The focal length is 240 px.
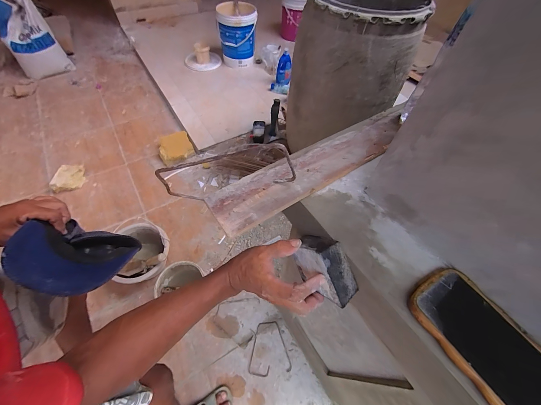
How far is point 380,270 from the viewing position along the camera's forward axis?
279 millimetres

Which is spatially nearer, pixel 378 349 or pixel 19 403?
pixel 19 403

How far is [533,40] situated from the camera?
0.154 m

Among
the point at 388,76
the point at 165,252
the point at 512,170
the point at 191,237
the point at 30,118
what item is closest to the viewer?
the point at 512,170

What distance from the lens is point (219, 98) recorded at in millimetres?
1655

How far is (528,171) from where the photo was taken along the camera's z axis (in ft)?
0.588

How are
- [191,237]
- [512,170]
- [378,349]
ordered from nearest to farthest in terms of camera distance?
[512,170] < [378,349] < [191,237]

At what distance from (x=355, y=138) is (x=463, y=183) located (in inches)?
7.66

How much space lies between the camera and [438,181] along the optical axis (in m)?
0.242

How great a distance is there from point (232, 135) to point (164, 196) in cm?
55.0

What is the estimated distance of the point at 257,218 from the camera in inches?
11.83

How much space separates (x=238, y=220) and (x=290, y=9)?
2260 millimetres

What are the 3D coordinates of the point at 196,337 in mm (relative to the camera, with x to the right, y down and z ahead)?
(-289, 525, 918)

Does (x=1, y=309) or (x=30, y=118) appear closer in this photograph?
(x=1, y=309)

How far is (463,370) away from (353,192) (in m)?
0.218

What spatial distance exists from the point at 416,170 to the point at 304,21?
2.609 ft

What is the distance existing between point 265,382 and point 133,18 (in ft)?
8.964

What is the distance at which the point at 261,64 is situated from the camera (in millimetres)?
1862

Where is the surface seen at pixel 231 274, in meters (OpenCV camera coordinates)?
(-0.056, 0.105, 0.341)

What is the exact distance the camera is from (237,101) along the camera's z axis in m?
1.667

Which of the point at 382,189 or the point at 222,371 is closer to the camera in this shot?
the point at 382,189

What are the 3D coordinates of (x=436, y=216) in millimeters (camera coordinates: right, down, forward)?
(187, 16, 266)

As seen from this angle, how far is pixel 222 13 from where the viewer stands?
5.211 feet
